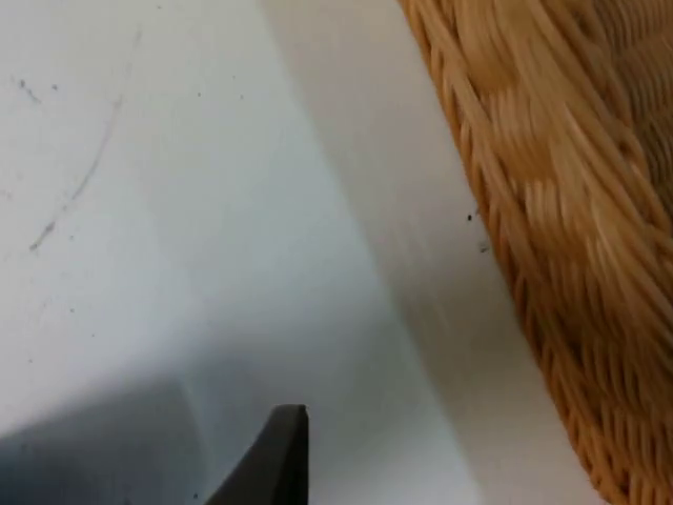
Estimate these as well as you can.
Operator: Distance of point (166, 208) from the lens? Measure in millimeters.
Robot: About 149 millimeters from the camera.
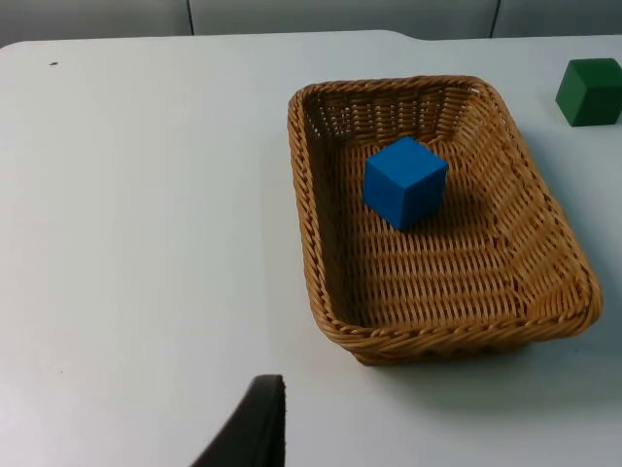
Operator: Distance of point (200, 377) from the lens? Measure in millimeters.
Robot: About 440 millimeters from the camera.
